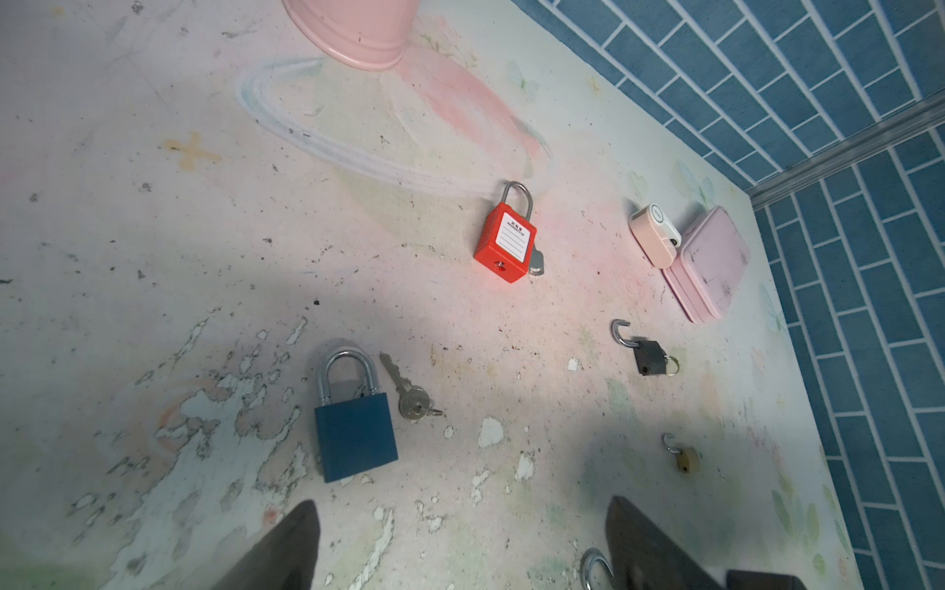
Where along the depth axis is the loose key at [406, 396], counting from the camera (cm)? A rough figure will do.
20 cm
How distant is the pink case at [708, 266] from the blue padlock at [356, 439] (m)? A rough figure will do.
0.43 m
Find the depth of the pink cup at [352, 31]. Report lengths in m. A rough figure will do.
0.23 m
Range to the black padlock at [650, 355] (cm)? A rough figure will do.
32 cm
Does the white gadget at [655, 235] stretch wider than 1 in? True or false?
True
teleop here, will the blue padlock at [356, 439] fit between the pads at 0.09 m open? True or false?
True
